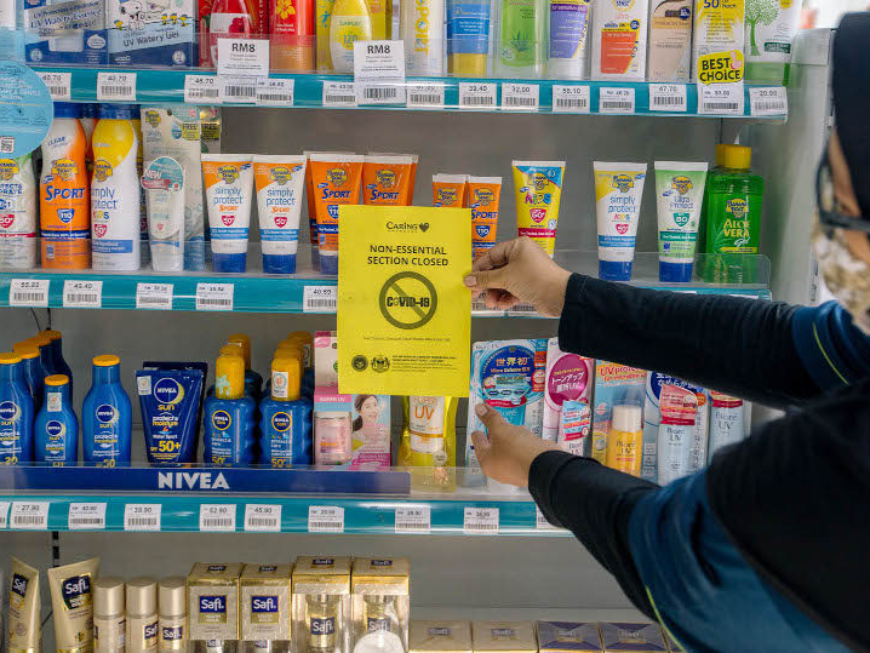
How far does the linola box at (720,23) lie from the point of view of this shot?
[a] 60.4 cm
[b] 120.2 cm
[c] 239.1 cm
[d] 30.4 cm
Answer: b
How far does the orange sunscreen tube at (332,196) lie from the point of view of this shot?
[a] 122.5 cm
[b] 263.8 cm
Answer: a
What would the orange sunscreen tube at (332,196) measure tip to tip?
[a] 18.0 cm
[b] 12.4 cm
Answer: b
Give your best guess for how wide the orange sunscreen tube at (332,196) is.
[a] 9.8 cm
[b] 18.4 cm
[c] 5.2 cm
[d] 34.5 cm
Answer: c
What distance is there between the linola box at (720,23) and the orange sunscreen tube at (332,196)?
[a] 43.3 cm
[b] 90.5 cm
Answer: a
